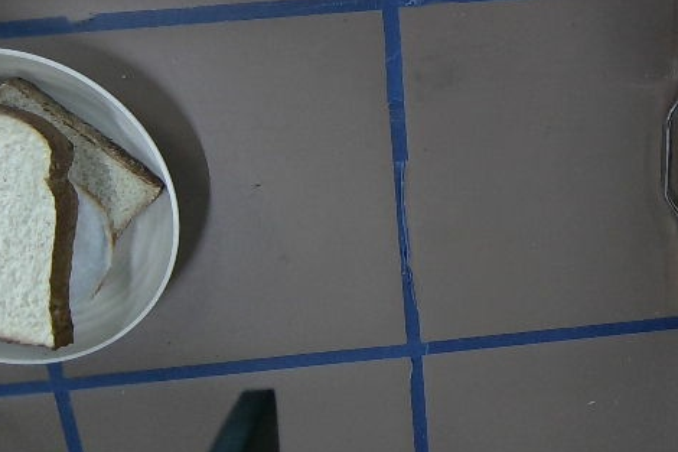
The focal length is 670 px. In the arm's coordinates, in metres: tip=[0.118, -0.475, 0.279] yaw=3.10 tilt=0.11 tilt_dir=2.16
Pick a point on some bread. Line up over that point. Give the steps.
Bread: pixel (18, 194)
Spot straight below the gripper: (417, 164)
Error right in the picture ~ -0.226 m
Error up in the picture ~ 0.002 m
Picture right, in the arm's axes = (cos(yaw), sin(yaw)) = (cos(3.10), sin(3.10)) = (-0.999, 0.042)
Picture up, in the arm's axes = (-sin(yaw), cos(yaw)) = (-0.042, -0.999)
Move = error right * picture right + error up * picture up = -0.226 * (-0.999, 0.042) + 0.002 * (-0.042, -0.999) = (0.226, -0.011) m
Target = tip + move = (0.118, -0.475) + (0.226, -0.011) = (0.344, -0.486) m
Distance to move = sqrt(0.226**2 + (-0.011)**2) = 0.226 m
Lined up already (within 0.02 m)? 0.226 >= 0.02, so no
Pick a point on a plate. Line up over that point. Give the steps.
Plate: pixel (146, 246)
Spot straight below the gripper: (417, 164)
Error right in the picture ~ -0.175 m
Error up in the picture ~ -0.045 m
Picture right, in the arm's axes = (cos(yaw), sin(yaw)) = (cos(3.10), sin(3.10)) = (-0.999, 0.042)
Picture up, in the arm's axes = (-sin(yaw), cos(yaw)) = (-0.042, -0.999)
Move = error right * picture right + error up * picture up = -0.175 * (-0.999, 0.042) + (-0.045) * (-0.042, -0.999) = (0.177, 0.038) m
Target = tip + move = (0.118, -0.475) + (0.177, 0.038) = (0.295, -0.437) m
Distance to move = sqrt(0.177**2 + 0.038**2) = 0.181 m
Lined up already (within 0.02 m)? 0.181 >= 0.02, so no
